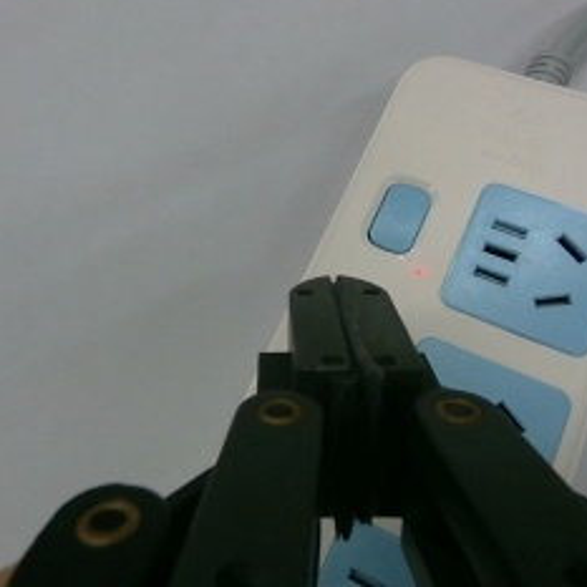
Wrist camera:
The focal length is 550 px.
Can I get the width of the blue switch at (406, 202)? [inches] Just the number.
0.4
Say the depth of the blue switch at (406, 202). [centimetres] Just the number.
13.6
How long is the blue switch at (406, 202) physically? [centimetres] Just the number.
1.8
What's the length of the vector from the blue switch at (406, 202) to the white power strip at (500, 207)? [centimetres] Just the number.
2.2
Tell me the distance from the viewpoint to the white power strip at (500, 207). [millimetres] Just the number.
131
